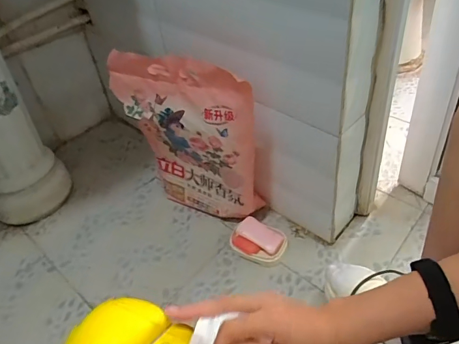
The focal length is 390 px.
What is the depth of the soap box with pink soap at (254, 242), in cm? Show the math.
Edge pixels: (233, 230), (282, 254)
Real size: about 11.8 cm
Size in pixels = sqrt((282 - 233)^2 + (254 - 230)^2) = 55 px
Depth = focal length * real size / size in pixels = 390 * 11.8 / 55 = 83.7 cm
